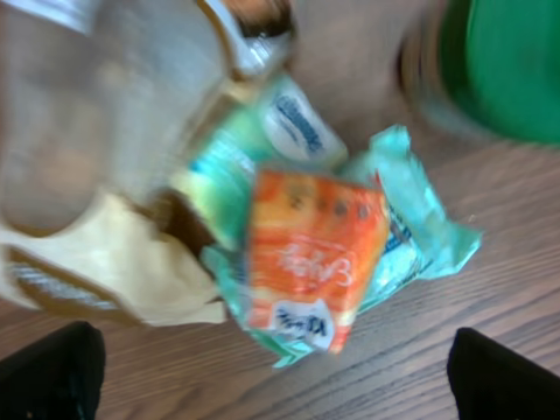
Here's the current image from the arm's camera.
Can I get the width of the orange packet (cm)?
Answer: 4.9 cm.
